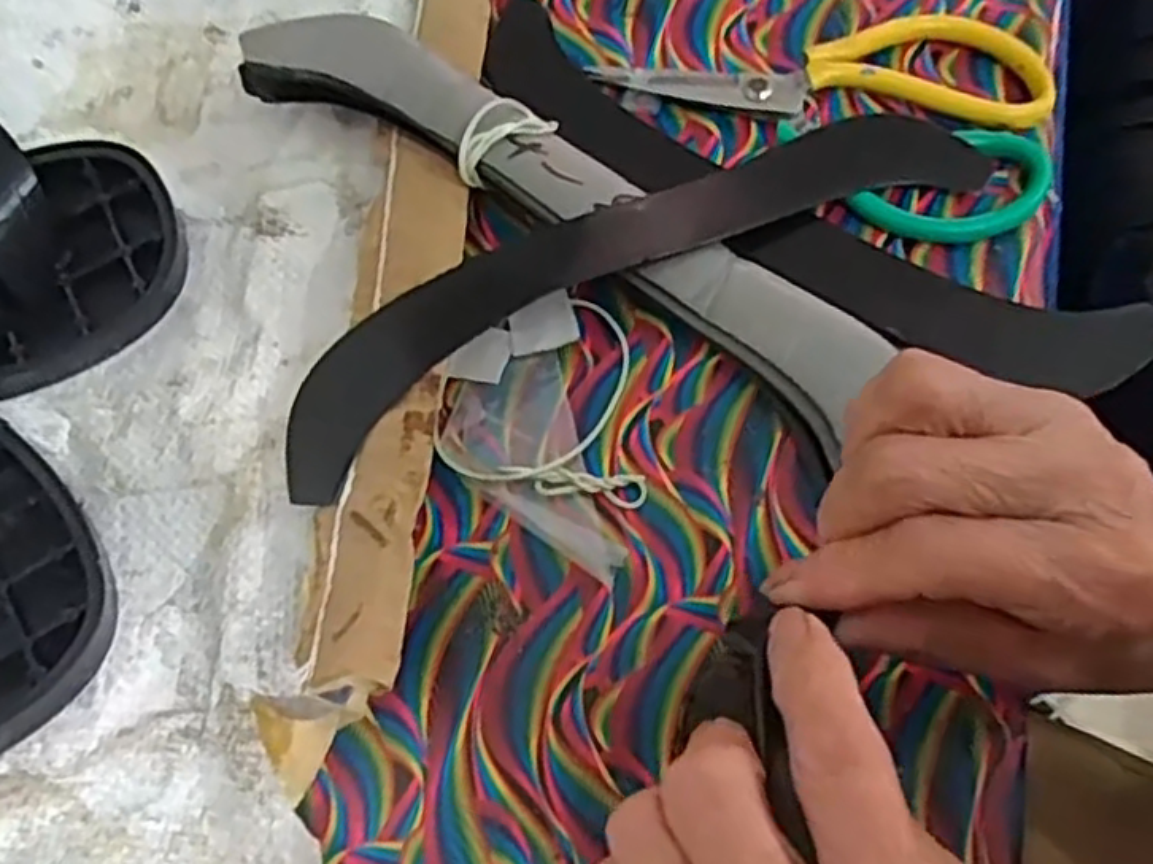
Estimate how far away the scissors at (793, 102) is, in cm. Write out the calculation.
Opposite edges: (588, 75), (1052, 75)
Real size across the line of sight ≈ 19.2 cm
Apparent size = 1052 - 588 = 464 px
Focal length ≈ 930 px
Depth = focal length × real size / apparent size = 930 × 19.2 / 464 = 38.5 cm
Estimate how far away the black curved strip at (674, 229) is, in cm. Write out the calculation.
Opposite edges: (286, 465), (951, 135)
Real size across the line of sight ≈ 28.5 cm
Apparent size = √((951 - 286)² + (465 - 135)²) = 742 px
Depth = focal length × real size / apparent size = 930 × 28.5 / 742 = 35.7 cm
